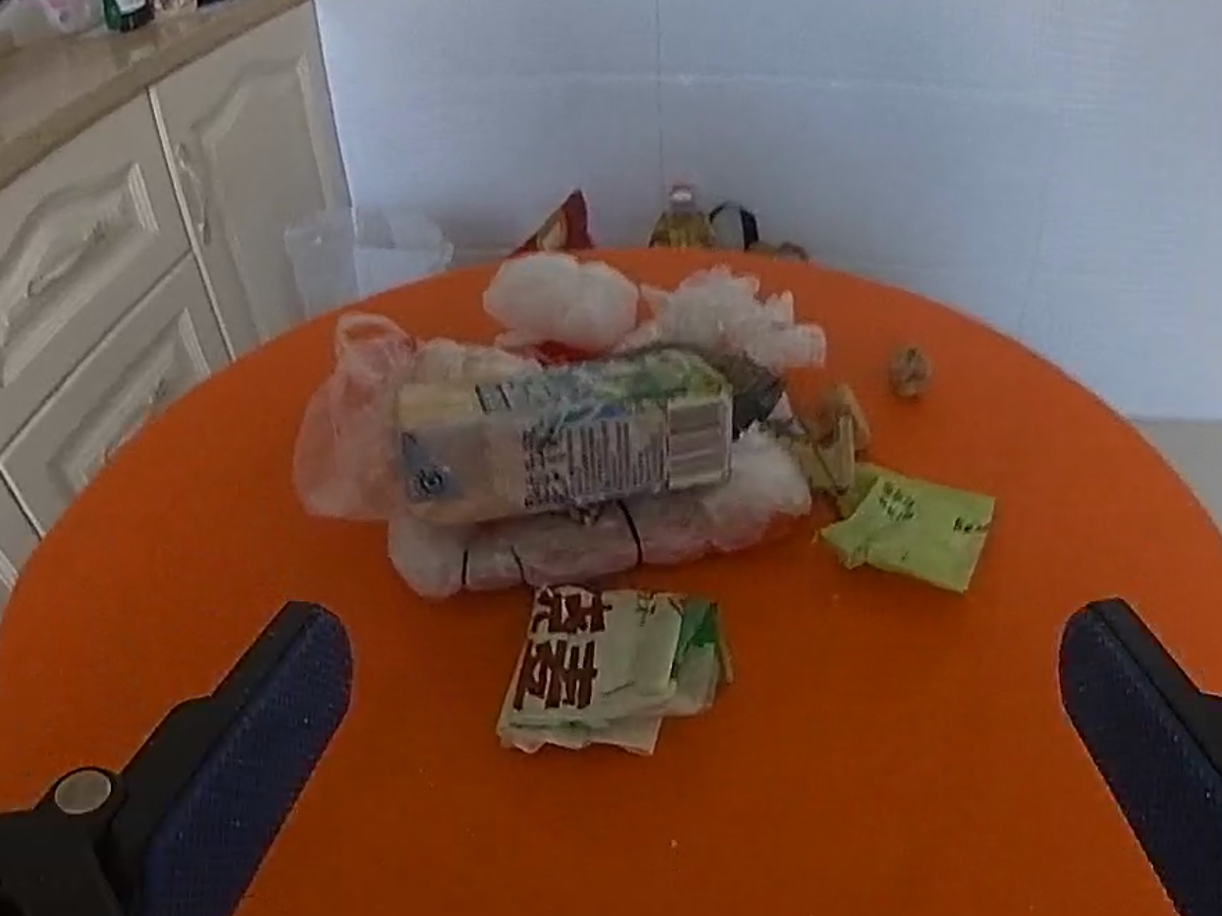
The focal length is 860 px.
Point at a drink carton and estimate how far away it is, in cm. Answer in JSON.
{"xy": [563, 452], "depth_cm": 31.2}
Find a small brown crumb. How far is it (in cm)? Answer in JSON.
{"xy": [910, 372], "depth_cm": 42.1}
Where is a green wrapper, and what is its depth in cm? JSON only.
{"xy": [910, 527], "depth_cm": 33.5}
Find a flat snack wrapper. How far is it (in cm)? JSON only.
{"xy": [613, 670], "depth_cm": 29.8}
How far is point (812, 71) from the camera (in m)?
1.201
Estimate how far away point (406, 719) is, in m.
0.284
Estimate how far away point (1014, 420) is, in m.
0.414
